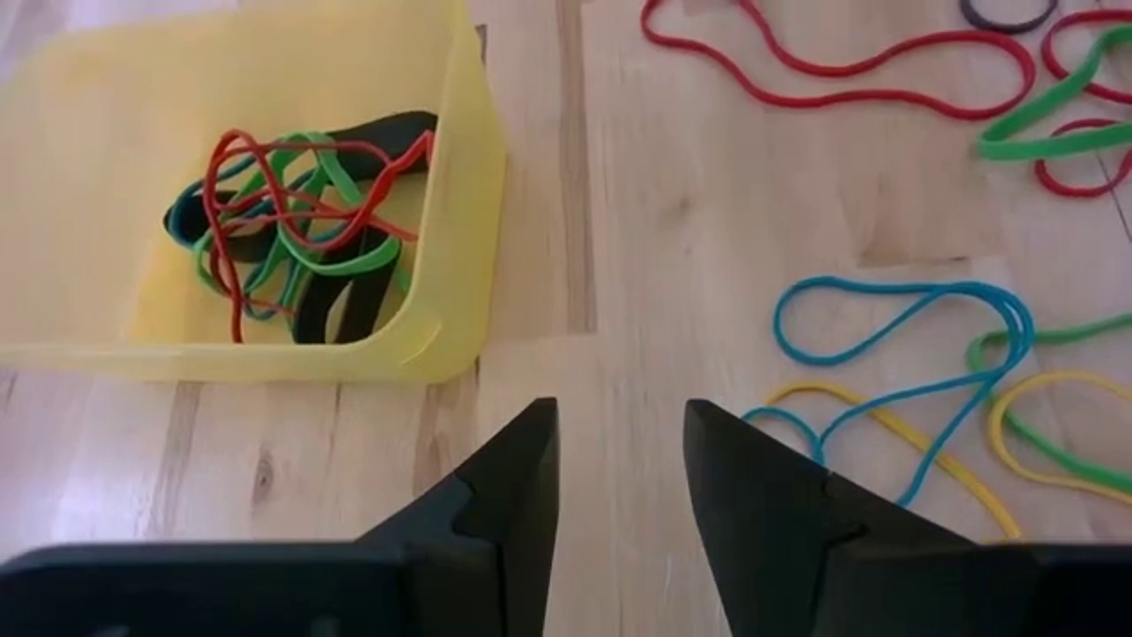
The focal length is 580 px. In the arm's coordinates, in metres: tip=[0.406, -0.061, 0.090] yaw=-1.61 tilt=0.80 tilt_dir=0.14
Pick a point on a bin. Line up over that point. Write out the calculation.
Bin: pixel (450, 211)
Where the gripper would land: (651, 487)
Offset right in the picture ≈ -0.050 m
Offset up in the picture ≈ 0.070 m
Picture right, in the arm's axes = (cos(yaw), sin(yaw)) = (cos(-1.61), sin(-1.61)) = (-0.039, -0.999)
Picture up, in the arm's axes = (-sin(yaw), cos(yaw)) = (0.999, -0.039)
Move = offset right * picture right + offset up * picture up = -0.050 * (-0.039, -0.999) + 0.070 * (0.999, -0.039) = (0.072, 0.047) m
Goal = tip + move = (0.406, -0.061) + (0.072, 0.047) = (0.478, -0.014) m
Length of the move = sqrt(0.072^2 + 0.047^2) = 0.086 m
Lined up before the move (within 0.02 m)? 0.086 >= 0.02, so no
